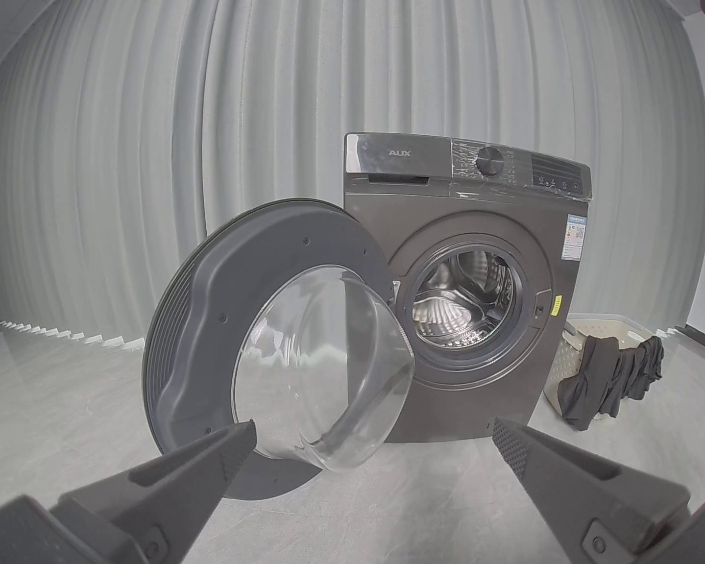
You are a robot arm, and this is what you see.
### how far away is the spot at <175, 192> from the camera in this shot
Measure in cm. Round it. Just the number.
98

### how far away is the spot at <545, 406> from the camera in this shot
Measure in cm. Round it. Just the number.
77

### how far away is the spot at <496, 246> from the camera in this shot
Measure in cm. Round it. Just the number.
51

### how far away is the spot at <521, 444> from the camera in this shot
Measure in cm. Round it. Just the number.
7

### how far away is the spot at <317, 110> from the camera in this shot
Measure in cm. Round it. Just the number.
93

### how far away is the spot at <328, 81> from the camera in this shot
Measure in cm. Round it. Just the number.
88

